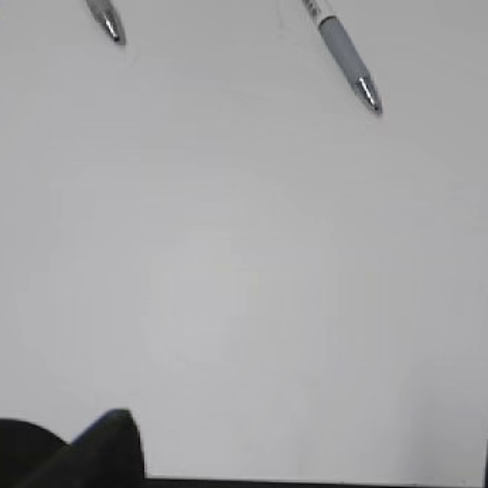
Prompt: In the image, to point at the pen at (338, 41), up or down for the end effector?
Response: up

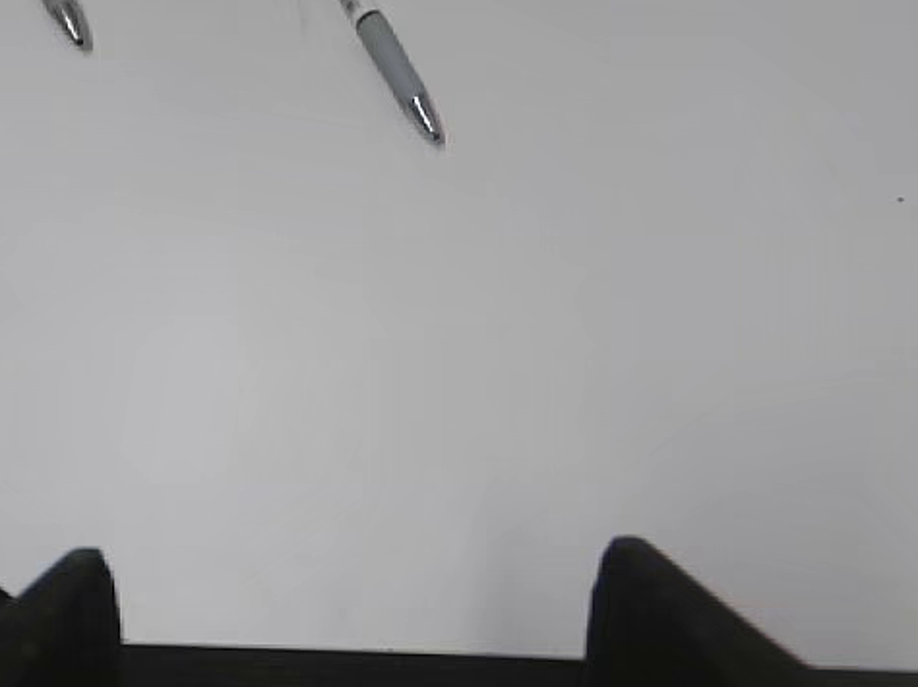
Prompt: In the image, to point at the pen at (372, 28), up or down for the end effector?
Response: up

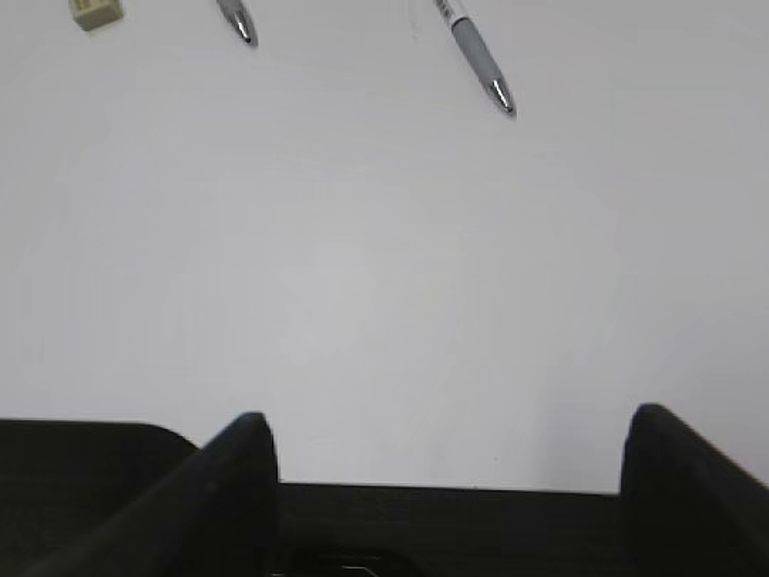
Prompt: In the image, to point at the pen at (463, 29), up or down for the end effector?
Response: up

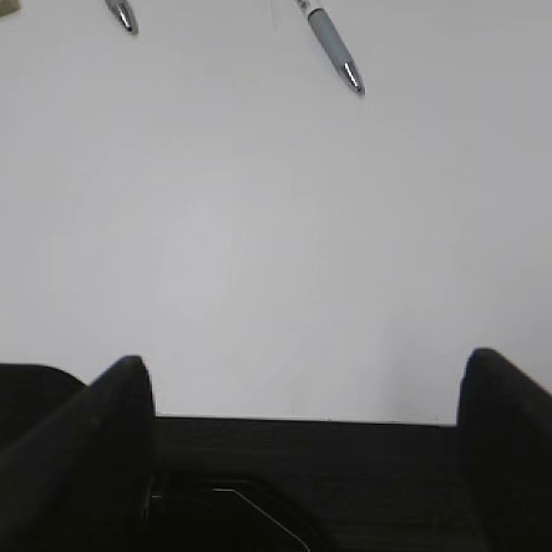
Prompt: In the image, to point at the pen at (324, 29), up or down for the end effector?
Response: up

